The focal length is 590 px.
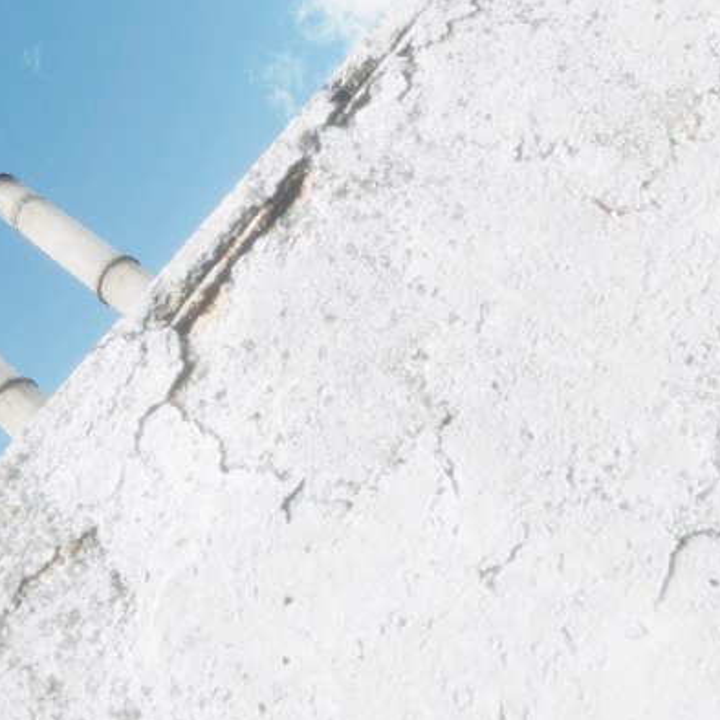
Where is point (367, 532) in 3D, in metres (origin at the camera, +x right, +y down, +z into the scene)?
(0.02, 0.52, 1.71)

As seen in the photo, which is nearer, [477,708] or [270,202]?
[477,708]

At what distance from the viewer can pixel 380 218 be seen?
82.4 inches

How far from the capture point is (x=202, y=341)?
1.99m

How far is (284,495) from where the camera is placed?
1774 mm

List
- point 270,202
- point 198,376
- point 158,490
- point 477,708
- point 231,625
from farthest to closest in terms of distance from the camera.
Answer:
point 270,202
point 198,376
point 158,490
point 231,625
point 477,708

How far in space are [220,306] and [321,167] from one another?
637 millimetres

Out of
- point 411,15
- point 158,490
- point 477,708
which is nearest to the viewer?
point 477,708

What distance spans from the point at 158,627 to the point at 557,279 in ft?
5.40

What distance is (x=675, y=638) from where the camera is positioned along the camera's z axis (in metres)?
1.55

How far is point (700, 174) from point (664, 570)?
1265 mm

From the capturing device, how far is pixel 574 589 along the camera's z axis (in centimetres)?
162

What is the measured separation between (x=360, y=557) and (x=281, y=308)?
86cm

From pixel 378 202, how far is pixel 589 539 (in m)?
1.29

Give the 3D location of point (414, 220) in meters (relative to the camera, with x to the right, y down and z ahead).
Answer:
(0.18, -0.47, 2.08)

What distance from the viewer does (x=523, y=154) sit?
6.98 ft

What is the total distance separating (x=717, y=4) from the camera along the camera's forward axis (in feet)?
7.45

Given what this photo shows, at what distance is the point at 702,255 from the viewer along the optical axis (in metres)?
1.94

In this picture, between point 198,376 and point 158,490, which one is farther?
point 198,376

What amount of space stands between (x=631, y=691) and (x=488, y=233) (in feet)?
4.62

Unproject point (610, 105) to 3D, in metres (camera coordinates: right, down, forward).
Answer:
(0.85, -0.86, 2.16)

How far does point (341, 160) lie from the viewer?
2196 mm

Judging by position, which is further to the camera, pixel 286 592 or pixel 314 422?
pixel 314 422
